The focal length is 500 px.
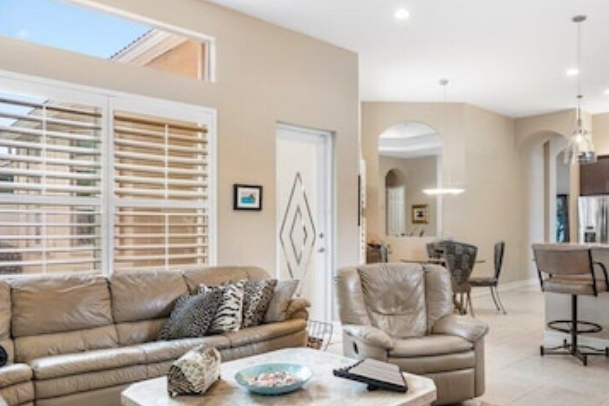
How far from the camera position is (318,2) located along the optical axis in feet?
15.0

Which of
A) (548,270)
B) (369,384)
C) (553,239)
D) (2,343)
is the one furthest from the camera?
(553,239)

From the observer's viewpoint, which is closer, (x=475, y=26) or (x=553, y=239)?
(x=475, y=26)

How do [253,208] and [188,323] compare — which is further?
[253,208]

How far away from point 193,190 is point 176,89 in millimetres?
868

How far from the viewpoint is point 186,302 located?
150 inches

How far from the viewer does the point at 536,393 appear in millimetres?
3408

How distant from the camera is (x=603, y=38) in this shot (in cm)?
491

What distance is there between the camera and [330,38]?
17.8 ft

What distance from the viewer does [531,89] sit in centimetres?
684

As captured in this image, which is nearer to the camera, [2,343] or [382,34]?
[2,343]

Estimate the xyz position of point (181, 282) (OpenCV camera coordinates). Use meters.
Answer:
(-0.94, 0.64, 4.06)

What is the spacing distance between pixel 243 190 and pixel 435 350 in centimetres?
253

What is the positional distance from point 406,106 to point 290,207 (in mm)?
3408

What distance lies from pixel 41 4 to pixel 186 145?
4.61 ft

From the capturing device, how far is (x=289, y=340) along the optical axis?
4017mm

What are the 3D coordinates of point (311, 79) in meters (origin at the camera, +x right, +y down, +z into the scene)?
(0.11, -1.30, 5.44)

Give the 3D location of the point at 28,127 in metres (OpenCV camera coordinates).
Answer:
(-1.93, -0.52, 3.92)

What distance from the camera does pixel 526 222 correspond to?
28.8 ft

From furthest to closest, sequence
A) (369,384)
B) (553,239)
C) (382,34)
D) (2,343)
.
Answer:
(553,239) > (382,34) > (2,343) > (369,384)

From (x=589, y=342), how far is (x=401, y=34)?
3636 millimetres

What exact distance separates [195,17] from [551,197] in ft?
23.6

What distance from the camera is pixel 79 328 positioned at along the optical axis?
3594 millimetres
